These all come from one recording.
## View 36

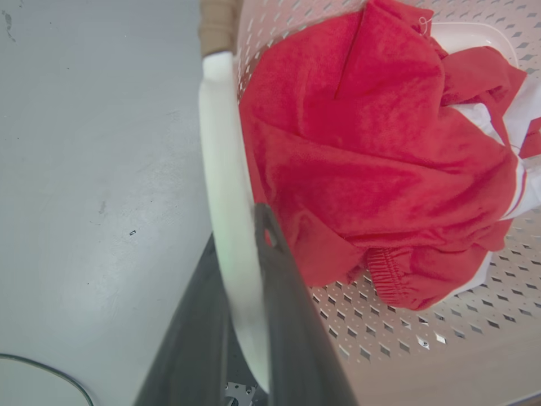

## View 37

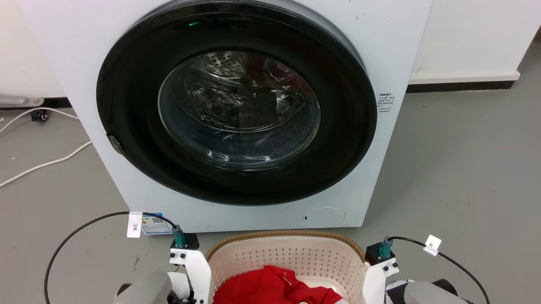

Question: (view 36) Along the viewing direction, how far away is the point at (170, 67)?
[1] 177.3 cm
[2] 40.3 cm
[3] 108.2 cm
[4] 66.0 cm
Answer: [2] 40.3 cm

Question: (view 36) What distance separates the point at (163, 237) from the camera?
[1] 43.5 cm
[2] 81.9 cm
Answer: [1] 43.5 cm

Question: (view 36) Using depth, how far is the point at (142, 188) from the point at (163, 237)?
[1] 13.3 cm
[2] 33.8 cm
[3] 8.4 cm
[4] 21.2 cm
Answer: [3] 8.4 cm

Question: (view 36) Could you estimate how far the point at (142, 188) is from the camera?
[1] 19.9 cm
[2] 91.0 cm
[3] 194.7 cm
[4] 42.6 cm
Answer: [4] 42.6 cm

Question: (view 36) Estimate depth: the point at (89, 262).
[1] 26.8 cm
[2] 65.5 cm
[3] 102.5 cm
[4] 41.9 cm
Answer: [4] 41.9 cm

